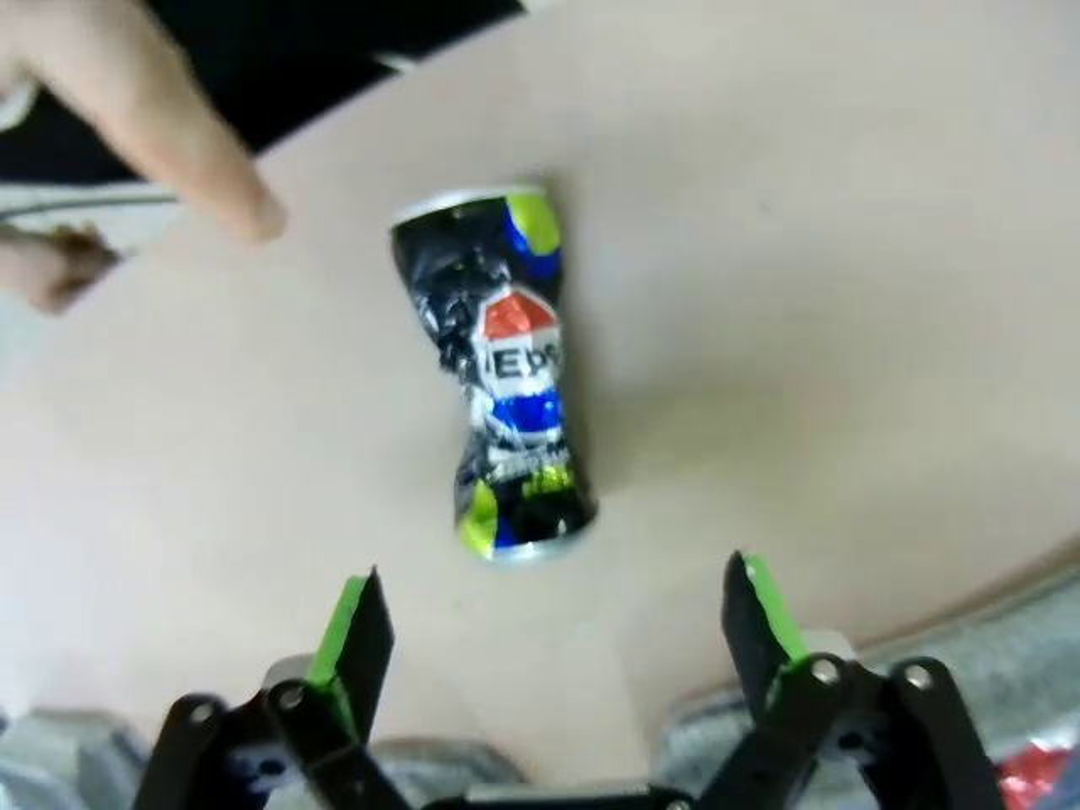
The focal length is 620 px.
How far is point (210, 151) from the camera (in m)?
0.10
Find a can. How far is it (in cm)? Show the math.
Position in the image: (496, 370)
Opposite edges: (465, 193), (548, 550)
Size in pixels = sqrt((548 - 465)**2 + (550 - 193)**2) = 367 px
True size ~ 10.8 cm
Distance from the camera = focal length * true size / size in pixels = 620 * 10.8 / 367 = 18.2 cm
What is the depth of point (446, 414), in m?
0.24
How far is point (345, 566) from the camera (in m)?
0.27
